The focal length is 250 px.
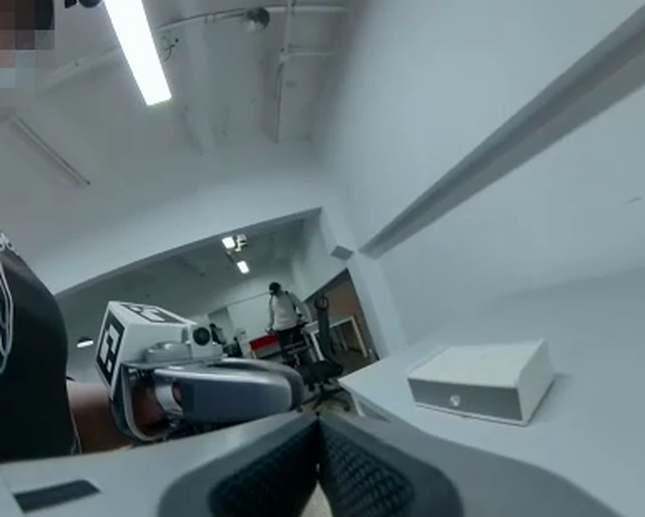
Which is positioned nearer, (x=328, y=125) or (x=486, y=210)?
(x=486, y=210)

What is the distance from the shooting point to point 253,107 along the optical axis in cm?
256.1

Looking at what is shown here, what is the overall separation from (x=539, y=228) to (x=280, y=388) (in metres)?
1.398

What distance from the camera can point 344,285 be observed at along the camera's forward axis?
12.414 ft

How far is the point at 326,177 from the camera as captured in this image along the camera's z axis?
292.7 centimetres

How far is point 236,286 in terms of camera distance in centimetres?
551.6

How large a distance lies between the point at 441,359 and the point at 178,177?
3.082m

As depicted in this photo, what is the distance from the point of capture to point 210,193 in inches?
103.97

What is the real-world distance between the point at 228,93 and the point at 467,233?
2519 mm

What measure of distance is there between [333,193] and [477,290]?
1903 mm

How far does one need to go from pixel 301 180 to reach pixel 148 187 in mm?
1773

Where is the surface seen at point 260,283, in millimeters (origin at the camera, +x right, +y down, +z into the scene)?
(-1415, 554, 5571)

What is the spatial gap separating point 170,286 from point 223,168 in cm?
383.8

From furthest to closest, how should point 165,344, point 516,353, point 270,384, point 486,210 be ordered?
point 486,210, point 516,353, point 165,344, point 270,384

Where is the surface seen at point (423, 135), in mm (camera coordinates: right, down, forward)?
(598, -747, 1395)

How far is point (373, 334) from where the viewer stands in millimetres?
2777

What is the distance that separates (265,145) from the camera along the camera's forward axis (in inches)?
114.52

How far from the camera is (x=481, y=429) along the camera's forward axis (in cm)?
30.2

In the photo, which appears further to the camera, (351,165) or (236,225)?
(236,225)

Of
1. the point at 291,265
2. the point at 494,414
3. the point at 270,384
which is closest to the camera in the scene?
the point at 270,384

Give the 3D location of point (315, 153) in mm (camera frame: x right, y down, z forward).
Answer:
(-90, -1288, 3001)

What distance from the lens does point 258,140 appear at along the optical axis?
2.910 m

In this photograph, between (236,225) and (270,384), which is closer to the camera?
(270,384)
